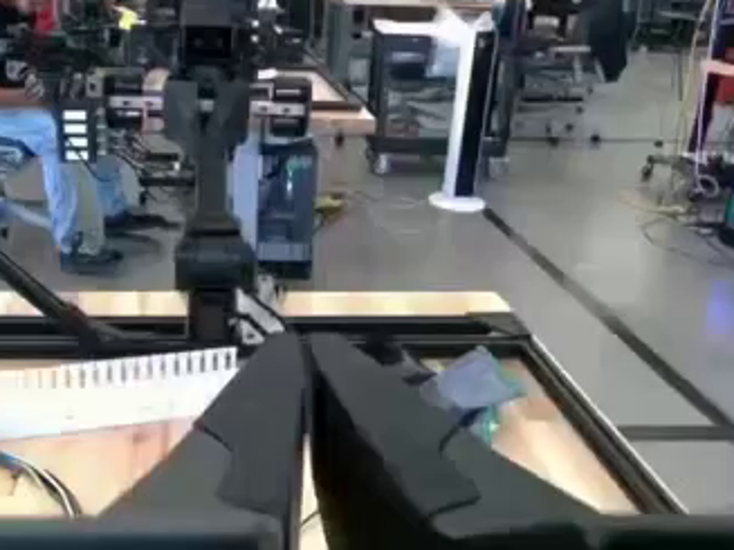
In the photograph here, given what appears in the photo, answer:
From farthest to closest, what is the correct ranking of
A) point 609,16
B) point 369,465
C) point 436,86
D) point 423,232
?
point 609,16 → point 436,86 → point 423,232 → point 369,465

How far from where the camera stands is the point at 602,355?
257.8 cm

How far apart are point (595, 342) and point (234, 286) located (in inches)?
82.42

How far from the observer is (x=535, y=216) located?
3864 mm

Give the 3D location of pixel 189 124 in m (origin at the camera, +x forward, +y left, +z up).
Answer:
(0.575, 0.144, 0.123)

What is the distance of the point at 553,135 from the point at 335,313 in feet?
15.268

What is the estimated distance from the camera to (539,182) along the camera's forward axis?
442.8cm

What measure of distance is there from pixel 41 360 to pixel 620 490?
60.6 centimetres

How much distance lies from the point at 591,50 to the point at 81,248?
365.0 centimetres

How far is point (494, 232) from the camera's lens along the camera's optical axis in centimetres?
357.4

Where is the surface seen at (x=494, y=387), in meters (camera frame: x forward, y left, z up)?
(0.770, -0.124, -0.112)

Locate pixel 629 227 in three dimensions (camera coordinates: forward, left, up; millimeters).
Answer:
(3787, -1245, 233)

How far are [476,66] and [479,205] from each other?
2.290ft

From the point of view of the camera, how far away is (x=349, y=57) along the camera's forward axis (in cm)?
424.1

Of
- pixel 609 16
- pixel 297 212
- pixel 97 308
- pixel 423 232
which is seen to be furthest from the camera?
pixel 609 16

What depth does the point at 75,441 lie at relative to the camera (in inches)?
26.19

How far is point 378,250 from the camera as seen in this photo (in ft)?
10.743

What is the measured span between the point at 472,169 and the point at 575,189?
30.36 inches

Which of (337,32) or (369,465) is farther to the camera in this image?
(337,32)

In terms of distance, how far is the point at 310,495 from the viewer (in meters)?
0.622

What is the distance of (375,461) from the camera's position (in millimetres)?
73

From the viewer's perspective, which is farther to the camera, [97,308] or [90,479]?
[97,308]

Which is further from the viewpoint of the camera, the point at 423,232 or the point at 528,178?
the point at 528,178
